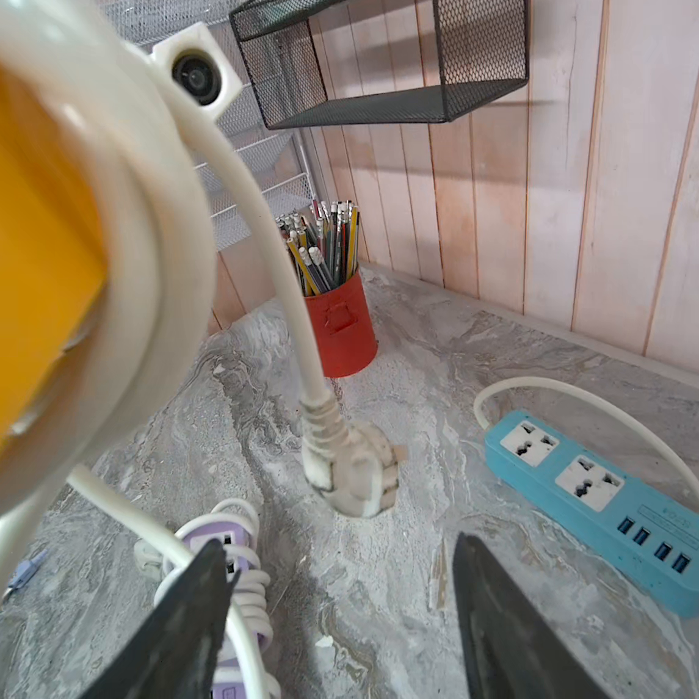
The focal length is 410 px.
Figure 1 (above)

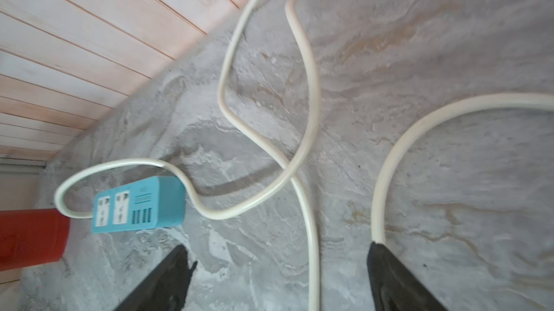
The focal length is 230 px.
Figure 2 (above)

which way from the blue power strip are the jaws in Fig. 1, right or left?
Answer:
Left.
